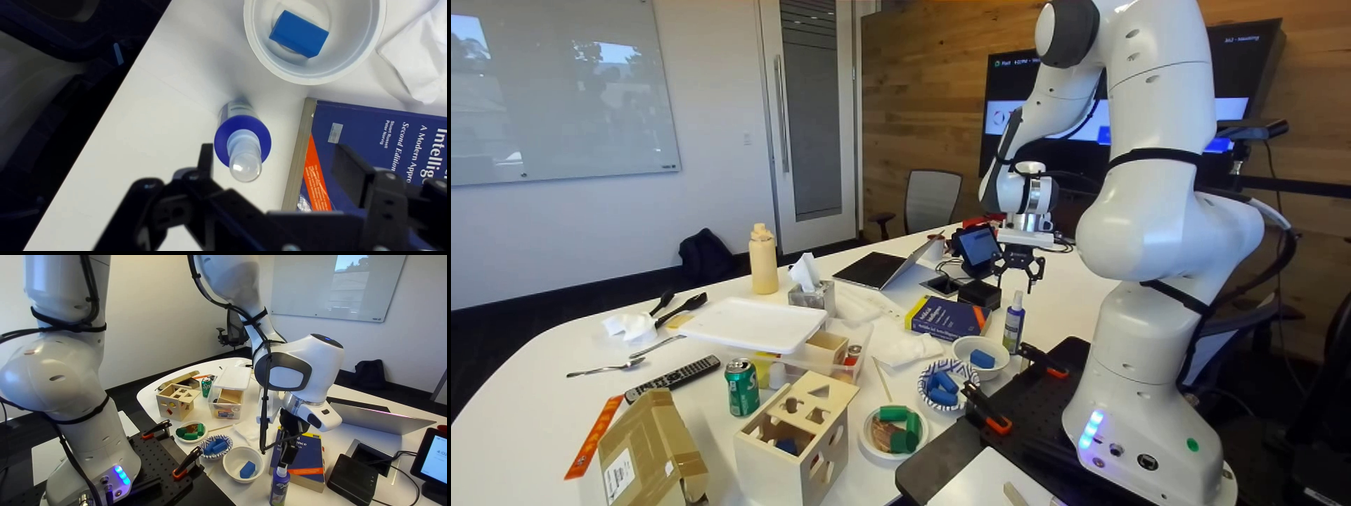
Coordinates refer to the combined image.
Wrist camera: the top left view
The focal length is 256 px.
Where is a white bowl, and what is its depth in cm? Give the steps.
Location: (310, 78)
Opposite edges: (249, 42), (376, 42)
Apparent size = 376 - 249 = 127 px
Real size ≈ 14.7 cm
Distance = focal length * real size / apparent size = 256 * 14.7 / 127 = 29.6 cm
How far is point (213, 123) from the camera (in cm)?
37.5
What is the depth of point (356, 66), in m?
0.299
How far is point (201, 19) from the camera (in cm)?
34.7
